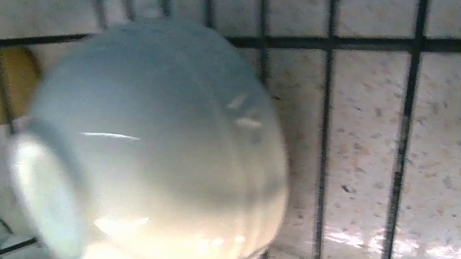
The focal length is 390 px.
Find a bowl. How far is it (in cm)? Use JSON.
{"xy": [153, 152], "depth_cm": 11.1}
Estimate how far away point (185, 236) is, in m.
0.12
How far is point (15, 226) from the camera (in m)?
0.46
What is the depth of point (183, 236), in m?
0.12
